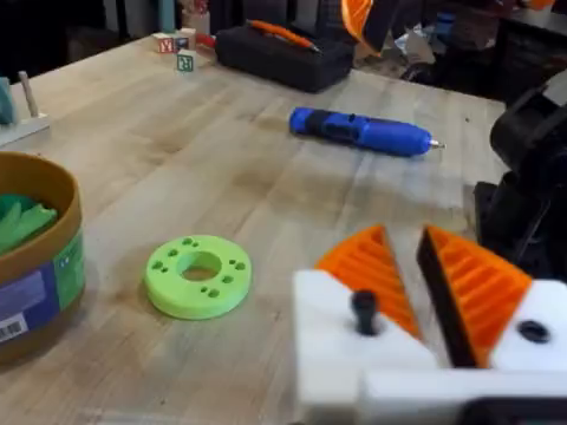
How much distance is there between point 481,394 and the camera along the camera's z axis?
0.267 feet

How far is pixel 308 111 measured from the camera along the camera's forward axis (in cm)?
63.5

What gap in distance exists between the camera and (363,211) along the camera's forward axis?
501mm

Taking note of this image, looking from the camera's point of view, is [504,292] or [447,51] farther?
[447,51]

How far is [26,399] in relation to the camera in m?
0.284

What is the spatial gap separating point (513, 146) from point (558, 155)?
0.133ft

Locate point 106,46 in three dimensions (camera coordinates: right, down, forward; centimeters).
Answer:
(-95.1, -89.6, 237.6)

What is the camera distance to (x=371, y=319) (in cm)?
10.6

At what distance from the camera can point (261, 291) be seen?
382mm

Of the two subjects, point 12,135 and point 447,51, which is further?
point 447,51

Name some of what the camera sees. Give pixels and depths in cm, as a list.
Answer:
- blue screwdriver [358, 130]: 61.3 cm
- dark screw [366, 309]: 10.6 cm
- black case [280, 53]: 77.6 cm
- tan bucket [33, 283]: 27.3 cm

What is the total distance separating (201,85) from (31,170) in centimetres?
46.6

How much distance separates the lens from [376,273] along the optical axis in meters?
0.130

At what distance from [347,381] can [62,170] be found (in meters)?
0.304

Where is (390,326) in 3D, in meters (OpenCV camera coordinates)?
(0.027, 0.029, 0.107)

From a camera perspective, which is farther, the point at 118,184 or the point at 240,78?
the point at 240,78

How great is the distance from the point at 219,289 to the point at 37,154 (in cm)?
32.7

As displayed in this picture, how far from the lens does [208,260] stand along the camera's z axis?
38.8 centimetres
